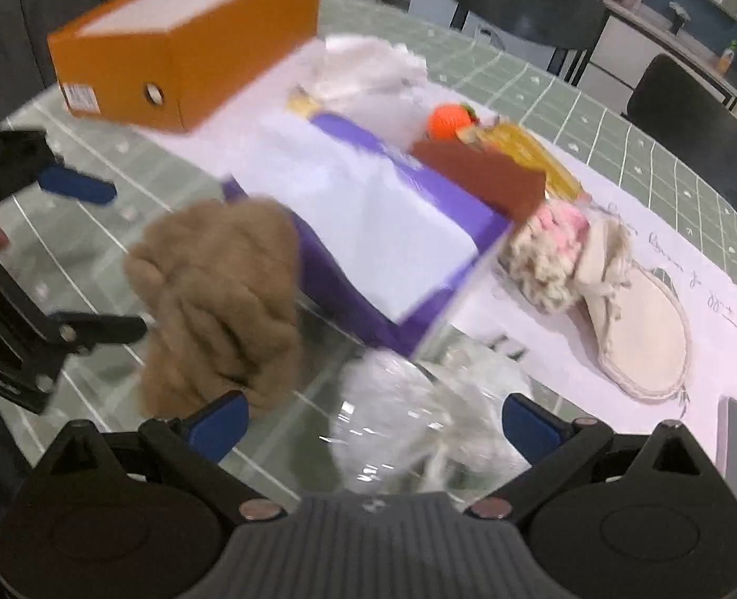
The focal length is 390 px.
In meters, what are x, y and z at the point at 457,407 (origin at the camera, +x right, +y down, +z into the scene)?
(0.044, 0.053, 0.187)

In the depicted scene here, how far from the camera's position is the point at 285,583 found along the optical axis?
3.6 cm

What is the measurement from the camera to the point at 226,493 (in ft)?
0.19

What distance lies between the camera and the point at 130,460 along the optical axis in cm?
7.3

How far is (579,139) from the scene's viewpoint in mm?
428

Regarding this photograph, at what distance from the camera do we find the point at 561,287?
0.26 metres

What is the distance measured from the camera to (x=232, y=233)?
0.20 meters

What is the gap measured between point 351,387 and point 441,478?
0.229ft

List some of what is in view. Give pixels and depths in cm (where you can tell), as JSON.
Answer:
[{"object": "orange ball", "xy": [449, 121], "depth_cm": 34.7}, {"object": "open orange box", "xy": [183, 37], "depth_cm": 26.3}, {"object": "cream slipper", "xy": [636, 337], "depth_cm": 27.8}, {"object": "crumpled clear plastic bag", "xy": [425, 416]}, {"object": "brown cloth", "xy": [483, 179], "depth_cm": 26.7}]

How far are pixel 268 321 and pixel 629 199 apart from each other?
42.1 centimetres

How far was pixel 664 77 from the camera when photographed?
1.531 ft

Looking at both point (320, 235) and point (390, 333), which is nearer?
point (320, 235)

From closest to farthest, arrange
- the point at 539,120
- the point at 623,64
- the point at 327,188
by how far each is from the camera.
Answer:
the point at 327,188
the point at 539,120
the point at 623,64

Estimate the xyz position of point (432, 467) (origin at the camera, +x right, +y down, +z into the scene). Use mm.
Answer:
(32, 85, 186)

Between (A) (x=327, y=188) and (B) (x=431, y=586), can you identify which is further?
(A) (x=327, y=188)

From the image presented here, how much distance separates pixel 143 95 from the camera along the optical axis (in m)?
0.31

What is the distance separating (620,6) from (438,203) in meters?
1.94

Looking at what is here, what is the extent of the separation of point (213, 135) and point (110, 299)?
20.5 centimetres
